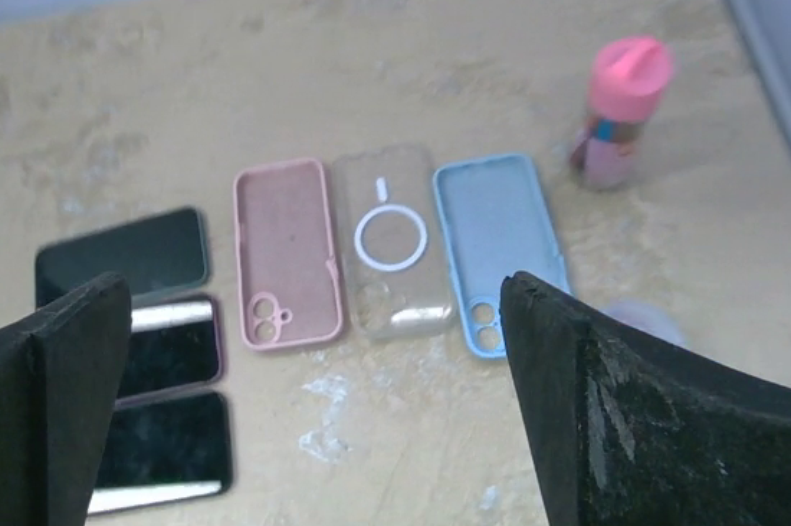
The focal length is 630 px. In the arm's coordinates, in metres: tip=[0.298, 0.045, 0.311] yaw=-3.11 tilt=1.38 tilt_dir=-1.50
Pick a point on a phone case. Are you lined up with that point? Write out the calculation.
Phone case: at (291, 312)
Where the gripper would land if lowered straight down: (418, 448)
Gap right in the image ≈ -0.087 m
Gap up in the image ≈ 0.098 m
Image right, in the arm's axes = (cos(yaw), sin(yaw)) = (cos(-3.11), sin(-3.11)) = (-1.000, -0.032)
Image up, in the arm's axes = (-sin(yaw), cos(yaw)) = (0.032, -1.000)
Move = gap right * image right + gap up * image up = -0.087 * (-1.000, -0.032) + 0.098 * (0.032, -1.000) = (0.090, -0.095) m
New position = tip + move = (0.298, 0.045) + (0.090, -0.095) = (0.388, -0.050) m
Distance to move = sqrt(0.090^2 + (-0.095)^2) = 0.131 m
Lined up (within 0.02 m)? 0.131 >= 0.02, so no
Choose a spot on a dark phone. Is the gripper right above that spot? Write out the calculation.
Dark phone: at (168, 463)
Where the gripper would land if lowered straight down: (418, 448)
Gap right in the image ≈ -0.172 m
Gap up in the image ≈ -0.007 m
Image right, in the arm's axes = (cos(yaw), sin(yaw)) = (cos(-3.11), sin(-3.11)) = (-1.000, -0.032)
Image up, in the arm's axes = (-sin(yaw), cos(yaw)) = (0.032, -1.000)
Move = gap right * image right + gap up * image up = -0.172 * (-1.000, -0.032) + (-0.007) * (0.032, -1.000) = (0.172, 0.013) m
New position = tip + move = (0.298, 0.045) + (0.172, 0.013) = (0.470, 0.058) m
Distance to move = sqrt(0.172^2 + 0.013^2) = 0.172 m
Lined up (within 0.02 m)? 0.172 >= 0.02, so no
